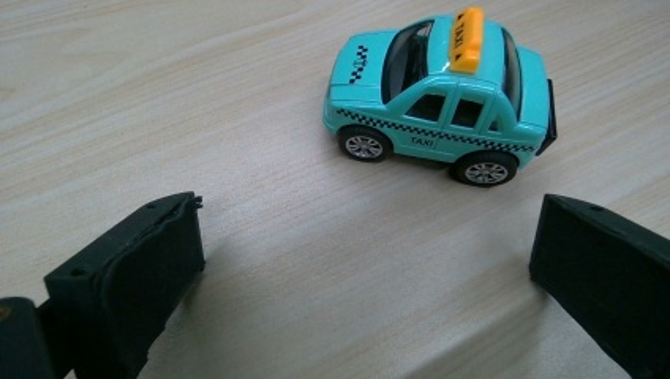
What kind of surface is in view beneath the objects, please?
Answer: It is a pale surface with a light wood-grain look.
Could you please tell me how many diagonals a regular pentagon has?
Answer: A regular pentagon has five diagonals.
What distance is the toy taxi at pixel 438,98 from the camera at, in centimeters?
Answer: 9.0 centimeters.
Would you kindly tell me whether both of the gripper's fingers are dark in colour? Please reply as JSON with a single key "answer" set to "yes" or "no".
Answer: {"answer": "yes"}
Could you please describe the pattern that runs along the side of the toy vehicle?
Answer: A black checkered stripe runs along its side.
